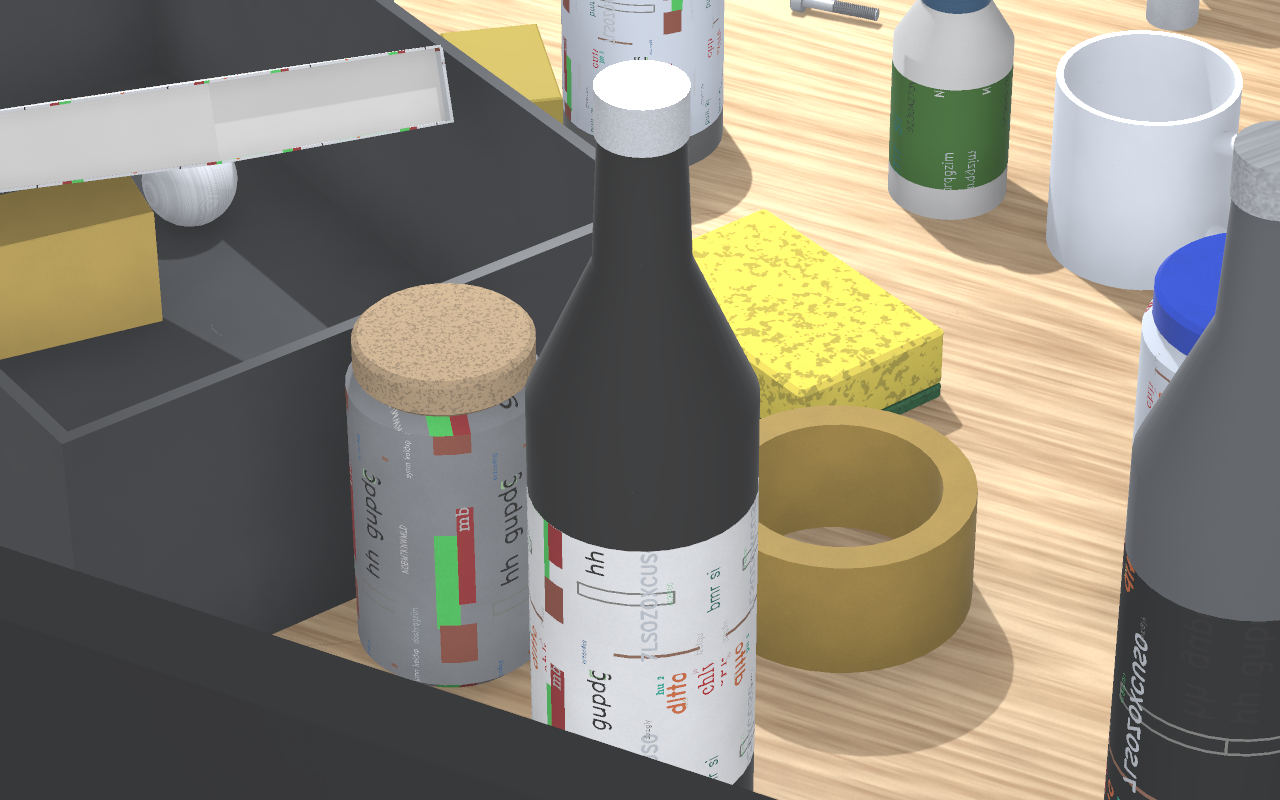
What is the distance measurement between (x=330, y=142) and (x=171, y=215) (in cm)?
20.2

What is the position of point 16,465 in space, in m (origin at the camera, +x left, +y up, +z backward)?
(0.221, -0.023, -1.494)

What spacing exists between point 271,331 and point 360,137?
149 millimetres

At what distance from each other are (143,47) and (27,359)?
230mm

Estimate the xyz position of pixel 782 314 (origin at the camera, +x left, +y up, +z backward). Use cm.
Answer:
(-5.6, 3.4, -167.2)

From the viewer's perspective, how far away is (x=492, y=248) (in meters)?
1.693

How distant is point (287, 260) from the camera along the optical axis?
1.758 metres

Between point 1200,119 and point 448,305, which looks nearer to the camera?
point 448,305

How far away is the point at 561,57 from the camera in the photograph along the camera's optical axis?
1.899 metres

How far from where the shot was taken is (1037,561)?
1594mm

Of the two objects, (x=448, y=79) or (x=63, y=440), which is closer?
(x=63, y=440)

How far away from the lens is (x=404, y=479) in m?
1.475

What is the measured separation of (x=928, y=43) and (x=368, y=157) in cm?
23.7

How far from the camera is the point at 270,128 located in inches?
61.16

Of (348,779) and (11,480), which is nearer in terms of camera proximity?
(348,779)

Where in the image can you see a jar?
(441, 482)

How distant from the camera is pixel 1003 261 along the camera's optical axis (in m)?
1.762

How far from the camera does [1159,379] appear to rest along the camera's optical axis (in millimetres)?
1502
